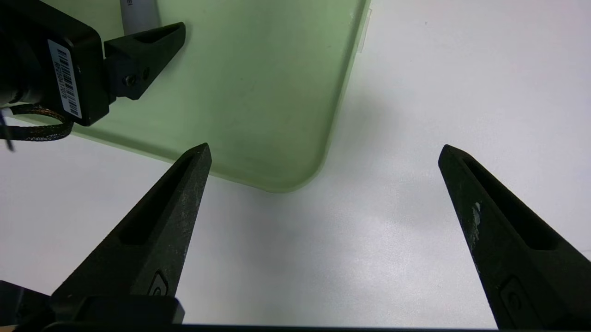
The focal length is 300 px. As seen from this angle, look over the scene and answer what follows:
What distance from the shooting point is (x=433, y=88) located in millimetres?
208

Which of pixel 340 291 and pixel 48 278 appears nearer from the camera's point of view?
pixel 340 291

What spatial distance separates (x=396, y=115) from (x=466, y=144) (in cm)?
5.3

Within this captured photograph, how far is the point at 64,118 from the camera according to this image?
0.17 metres

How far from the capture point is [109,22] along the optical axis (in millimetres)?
223

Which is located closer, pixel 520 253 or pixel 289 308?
pixel 520 253

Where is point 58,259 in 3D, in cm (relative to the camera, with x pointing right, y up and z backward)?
(-20.0, -7.6, -24.8)

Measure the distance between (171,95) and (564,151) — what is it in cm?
28.2

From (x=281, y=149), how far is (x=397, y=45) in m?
0.11

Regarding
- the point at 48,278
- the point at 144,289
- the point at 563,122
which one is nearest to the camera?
the point at 144,289

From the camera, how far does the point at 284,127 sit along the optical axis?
0.719 ft

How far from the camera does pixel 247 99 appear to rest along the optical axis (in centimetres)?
22.0

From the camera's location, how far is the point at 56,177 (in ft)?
0.79

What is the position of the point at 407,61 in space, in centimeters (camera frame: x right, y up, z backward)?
(7.7, 7.4, -20.8)

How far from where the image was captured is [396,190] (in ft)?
0.71

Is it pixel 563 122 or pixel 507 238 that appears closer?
pixel 507 238

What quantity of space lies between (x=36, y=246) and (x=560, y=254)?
0.34 meters

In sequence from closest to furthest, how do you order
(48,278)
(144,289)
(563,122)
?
(144,289)
(563,122)
(48,278)

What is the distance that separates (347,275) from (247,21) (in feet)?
0.66

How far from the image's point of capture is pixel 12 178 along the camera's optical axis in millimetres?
245

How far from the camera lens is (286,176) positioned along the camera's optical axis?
222 mm

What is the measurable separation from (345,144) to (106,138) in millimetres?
184

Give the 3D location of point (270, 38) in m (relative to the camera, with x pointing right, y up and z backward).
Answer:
(-0.019, 0.093, -0.214)
